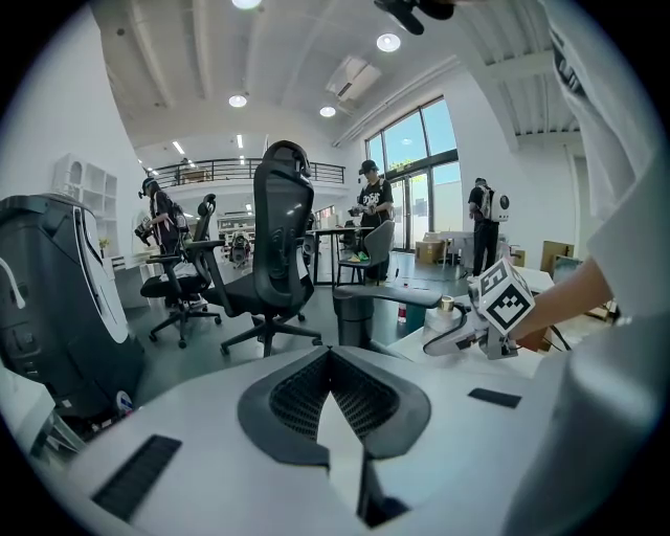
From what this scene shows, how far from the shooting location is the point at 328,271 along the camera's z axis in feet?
9.090

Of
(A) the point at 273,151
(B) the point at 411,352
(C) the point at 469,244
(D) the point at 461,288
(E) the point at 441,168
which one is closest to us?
(B) the point at 411,352

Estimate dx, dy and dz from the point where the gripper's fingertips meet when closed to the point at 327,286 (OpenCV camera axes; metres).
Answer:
(-0.060, 0.196, 1.998)

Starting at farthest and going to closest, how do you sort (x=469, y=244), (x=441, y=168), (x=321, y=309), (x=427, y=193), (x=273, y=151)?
(x=427, y=193) > (x=441, y=168) > (x=469, y=244) > (x=321, y=309) > (x=273, y=151)

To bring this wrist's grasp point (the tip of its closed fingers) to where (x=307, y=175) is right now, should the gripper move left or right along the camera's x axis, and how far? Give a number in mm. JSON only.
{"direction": "left", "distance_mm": 123}

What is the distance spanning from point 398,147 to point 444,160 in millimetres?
1664

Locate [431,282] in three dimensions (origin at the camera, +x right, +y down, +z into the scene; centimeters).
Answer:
(144.5, 20.5, 203.4)

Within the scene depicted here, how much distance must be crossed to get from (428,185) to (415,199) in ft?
1.879

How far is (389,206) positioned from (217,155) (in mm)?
5976

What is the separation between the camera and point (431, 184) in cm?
334.0

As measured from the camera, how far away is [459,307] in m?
0.230

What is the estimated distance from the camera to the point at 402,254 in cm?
414.4

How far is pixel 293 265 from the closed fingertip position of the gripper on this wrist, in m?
0.685

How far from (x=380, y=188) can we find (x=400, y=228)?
3.210m

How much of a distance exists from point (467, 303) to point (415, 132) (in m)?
5.286

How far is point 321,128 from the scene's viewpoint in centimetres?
484.0

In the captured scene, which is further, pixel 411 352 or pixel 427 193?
pixel 427 193

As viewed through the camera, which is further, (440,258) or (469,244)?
(440,258)

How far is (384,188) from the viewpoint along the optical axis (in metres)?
1.730

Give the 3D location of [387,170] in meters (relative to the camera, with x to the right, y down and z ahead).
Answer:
(1.834, -3.161, 4.456)

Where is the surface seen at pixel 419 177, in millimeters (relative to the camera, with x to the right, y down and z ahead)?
(2412, -2478, 3640)

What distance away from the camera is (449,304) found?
0.224 meters

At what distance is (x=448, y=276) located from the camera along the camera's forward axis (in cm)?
218.6

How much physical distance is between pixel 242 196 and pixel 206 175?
1.378m

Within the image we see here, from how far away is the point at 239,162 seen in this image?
4.226 meters

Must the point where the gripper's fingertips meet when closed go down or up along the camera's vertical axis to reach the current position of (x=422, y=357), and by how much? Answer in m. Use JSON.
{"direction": "down", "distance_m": 0.123}

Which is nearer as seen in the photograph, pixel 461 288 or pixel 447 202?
pixel 461 288
